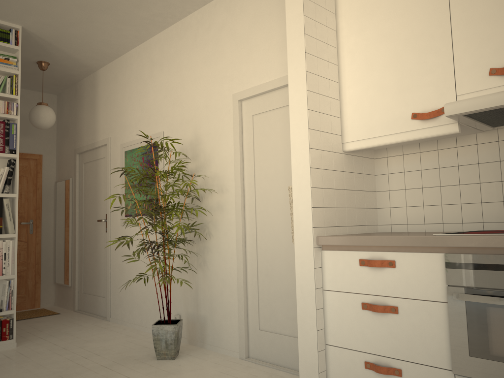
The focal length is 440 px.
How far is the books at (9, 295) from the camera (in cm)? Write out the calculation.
Edge pixels: (10, 280), (9, 310)
Real span ≈ 26.2 cm
Apparent span = √((10 − 9)² + (310 − 280)²) = 30 px
Distance = focal length × real span / apparent span = 440 × 26.2 / 30 = 384.3 cm
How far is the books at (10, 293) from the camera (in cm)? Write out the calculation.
Edge pixels: (10, 280), (9, 310)
Real span ≈ 26.6 cm
Apparent span = √((10 − 9)² + (310 − 280)²) = 30 px
Distance = focal length × real span / apparent span = 440 × 26.6 / 30 = 390.1 cm
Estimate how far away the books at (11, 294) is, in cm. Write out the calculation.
Edge pixels: (12, 280), (11, 309)
Real span ≈ 26.6 cm
Apparent span = √((12 − 11)² + (309 − 280)²) = 29 px
Distance = focal length × real span / apparent span = 440 × 26.6 / 29 = 403.6 cm
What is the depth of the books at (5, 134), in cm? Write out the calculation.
Edge pixels: (4, 119), (4, 152)
Real span ≈ 30.4 cm
Apparent span = 152 − 119 = 33 px
Distance = focal length × real span / apparent span = 440 × 30.4 / 33 = 405.3 cm
